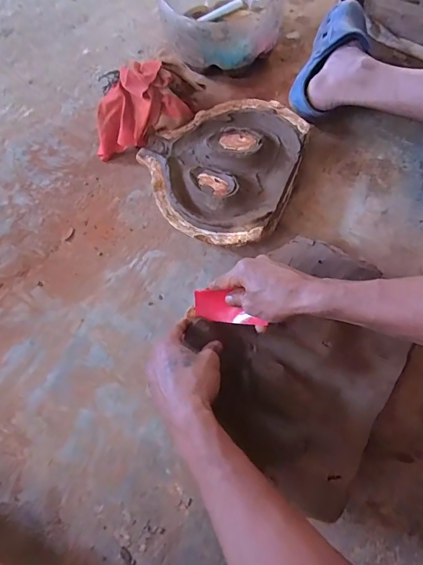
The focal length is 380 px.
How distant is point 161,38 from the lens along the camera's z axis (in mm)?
820

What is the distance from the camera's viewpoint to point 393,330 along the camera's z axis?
1.157ft

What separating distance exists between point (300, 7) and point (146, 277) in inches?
28.29

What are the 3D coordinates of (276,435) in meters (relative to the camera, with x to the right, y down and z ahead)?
(0.077, 0.177, 0.443)

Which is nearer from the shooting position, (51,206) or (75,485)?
(75,485)

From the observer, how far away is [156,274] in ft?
1.974

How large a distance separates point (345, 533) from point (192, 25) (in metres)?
0.794

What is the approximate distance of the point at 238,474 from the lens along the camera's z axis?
314 mm

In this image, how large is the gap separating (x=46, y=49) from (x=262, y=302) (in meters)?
0.811

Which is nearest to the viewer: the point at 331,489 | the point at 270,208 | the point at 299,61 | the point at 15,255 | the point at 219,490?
the point at 219,490

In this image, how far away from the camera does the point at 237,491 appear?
0.302 meters

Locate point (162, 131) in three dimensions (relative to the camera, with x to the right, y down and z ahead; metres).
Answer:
(-0.084, -0.264, 0.657)

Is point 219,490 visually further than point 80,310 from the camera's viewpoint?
No

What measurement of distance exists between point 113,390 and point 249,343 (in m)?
0.198

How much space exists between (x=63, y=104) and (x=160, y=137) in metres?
0.258

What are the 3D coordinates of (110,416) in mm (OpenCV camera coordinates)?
(-132, 177, 519)

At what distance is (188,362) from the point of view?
40.1 centimetres

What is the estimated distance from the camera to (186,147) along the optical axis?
0.641m

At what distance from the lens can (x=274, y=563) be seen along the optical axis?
26.5 cm

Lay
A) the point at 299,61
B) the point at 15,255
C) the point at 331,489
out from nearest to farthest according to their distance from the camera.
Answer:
the point at 331,489, the point at 15,255, the point at 299,61

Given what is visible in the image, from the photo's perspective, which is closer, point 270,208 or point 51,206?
point 270,208

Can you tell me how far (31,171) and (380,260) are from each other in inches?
24.74

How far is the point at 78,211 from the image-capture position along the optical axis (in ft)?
2.191
